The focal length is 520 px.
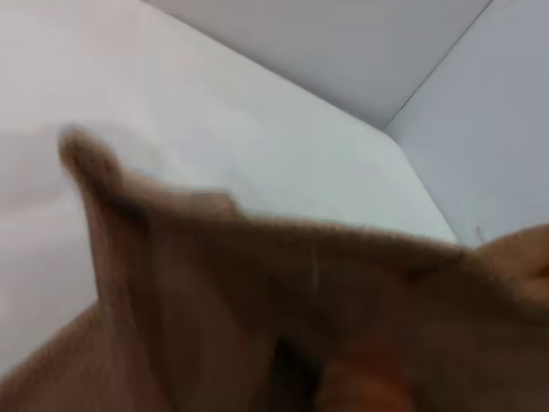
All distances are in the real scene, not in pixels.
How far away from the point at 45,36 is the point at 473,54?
57.6 cm

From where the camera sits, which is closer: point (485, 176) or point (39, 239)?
point (39, 239)

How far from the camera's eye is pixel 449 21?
0.771 meters

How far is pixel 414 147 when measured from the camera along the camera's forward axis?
0.817 meters

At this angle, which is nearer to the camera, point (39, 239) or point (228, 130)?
point (39, 239)

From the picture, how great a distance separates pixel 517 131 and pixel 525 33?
0.139m

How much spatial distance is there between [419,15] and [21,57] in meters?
0.559

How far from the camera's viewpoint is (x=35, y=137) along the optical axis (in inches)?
13.61

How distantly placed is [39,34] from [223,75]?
0.720ft

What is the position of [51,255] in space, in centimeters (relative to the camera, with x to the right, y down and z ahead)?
(-12.5, 2.6, 28.8)

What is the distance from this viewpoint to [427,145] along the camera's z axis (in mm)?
791

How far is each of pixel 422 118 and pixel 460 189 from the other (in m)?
0.162

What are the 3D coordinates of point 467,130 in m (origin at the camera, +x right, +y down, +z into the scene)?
(0.260, -0.106, 0.724)

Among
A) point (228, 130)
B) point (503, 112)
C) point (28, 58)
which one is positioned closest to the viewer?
point (28, 58)

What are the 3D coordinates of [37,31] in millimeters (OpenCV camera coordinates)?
(-204, -148, 441)

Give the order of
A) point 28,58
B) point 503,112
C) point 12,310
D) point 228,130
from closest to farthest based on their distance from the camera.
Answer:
point 12,310 < point 28,58 < point 228,130 < point 503,112

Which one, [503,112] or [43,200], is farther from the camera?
[503,112]

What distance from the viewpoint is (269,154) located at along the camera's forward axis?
1.747ft

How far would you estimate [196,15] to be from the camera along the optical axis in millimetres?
677

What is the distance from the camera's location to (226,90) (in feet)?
1.921

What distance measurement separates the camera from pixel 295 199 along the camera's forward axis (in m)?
0.494

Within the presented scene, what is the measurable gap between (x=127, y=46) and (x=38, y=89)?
0.509 feet

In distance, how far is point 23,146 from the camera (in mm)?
333
